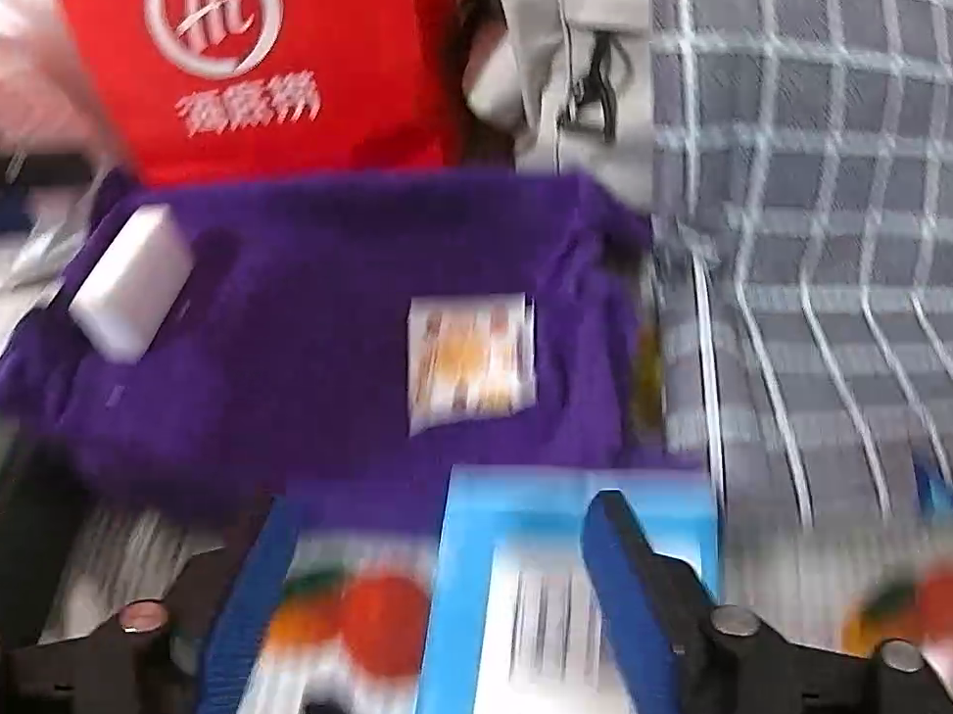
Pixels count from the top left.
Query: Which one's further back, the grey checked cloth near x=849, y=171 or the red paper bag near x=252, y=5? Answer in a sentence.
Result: Depth comparison of the grey checked cloth near x=849, y=171 and the red paper bag near x=252, y=5: the farther is the red paper bag.
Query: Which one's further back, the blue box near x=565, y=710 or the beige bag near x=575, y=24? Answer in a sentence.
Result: Depth comparison of the blue box near x=565, y=710 and the beige bag near x=575, y=24: the farther is the beige bag.
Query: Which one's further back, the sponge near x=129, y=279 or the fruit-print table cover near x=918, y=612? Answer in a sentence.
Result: Depth comparison of the sponge near x=129, y=279 and the fruit-print table cover near x=918, y=612: the farther is the sponge.
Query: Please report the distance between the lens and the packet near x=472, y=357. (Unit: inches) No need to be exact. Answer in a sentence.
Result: The distance between the lens and the packet near x=472, y=357 is 11 in.
